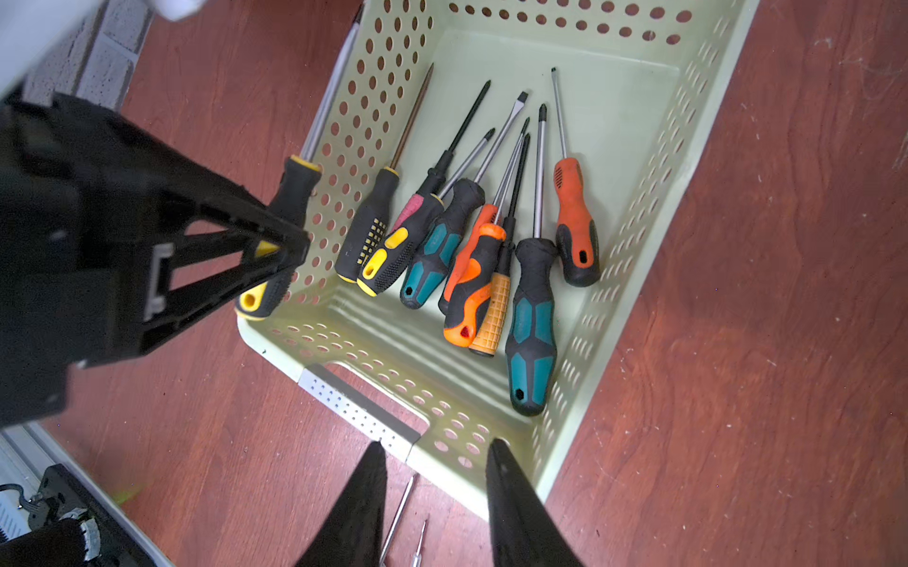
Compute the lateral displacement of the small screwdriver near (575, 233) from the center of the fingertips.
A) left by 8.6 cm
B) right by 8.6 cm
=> B)
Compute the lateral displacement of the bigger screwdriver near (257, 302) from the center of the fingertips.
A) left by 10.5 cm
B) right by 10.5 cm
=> A)
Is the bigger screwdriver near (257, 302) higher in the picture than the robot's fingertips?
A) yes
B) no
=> A)
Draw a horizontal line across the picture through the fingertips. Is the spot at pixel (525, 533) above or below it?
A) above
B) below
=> B)
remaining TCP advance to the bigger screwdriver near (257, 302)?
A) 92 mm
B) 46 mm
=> A)
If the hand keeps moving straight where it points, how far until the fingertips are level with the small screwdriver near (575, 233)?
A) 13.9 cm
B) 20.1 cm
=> A)
